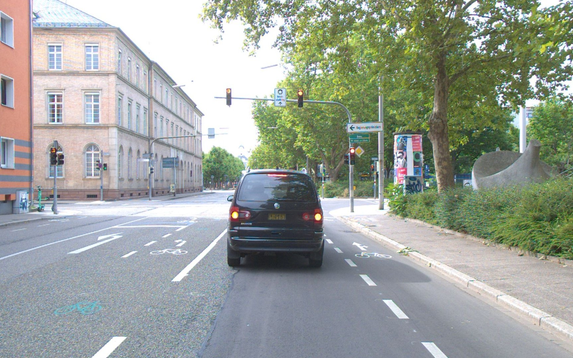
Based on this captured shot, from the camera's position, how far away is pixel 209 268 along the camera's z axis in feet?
31.0

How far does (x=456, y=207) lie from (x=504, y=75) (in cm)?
775

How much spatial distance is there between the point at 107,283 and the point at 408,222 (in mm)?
12215

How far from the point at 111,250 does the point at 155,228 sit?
5476mm

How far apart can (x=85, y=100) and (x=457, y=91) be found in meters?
33.6

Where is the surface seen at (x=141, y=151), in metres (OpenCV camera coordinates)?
(-14.38, -2.62, 53.42)

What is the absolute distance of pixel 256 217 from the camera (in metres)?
9.06

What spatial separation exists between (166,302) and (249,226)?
254 centimetres

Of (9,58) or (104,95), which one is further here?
(104,95)

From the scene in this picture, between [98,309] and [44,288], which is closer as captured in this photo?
[98,309]

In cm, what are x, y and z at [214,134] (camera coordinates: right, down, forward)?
(-646, -380, 4840)

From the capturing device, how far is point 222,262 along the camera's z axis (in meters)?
10.2

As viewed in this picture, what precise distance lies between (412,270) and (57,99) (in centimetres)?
4185

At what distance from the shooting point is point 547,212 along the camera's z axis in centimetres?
1015

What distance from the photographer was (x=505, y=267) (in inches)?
355

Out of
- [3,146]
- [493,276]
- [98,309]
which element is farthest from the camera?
[3,146]

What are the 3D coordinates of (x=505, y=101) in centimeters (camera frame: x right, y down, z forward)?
(762, -256, 1859)

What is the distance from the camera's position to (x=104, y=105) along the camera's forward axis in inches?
1756

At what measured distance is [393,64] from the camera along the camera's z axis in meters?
19.2

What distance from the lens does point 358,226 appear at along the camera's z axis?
19206 millimetres

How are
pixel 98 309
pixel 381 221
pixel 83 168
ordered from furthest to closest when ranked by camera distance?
pixel 83 168 > pixel 381 221 > pixel 98 309

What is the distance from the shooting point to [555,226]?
9.57 meters

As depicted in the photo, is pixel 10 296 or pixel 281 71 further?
pixel 281 71
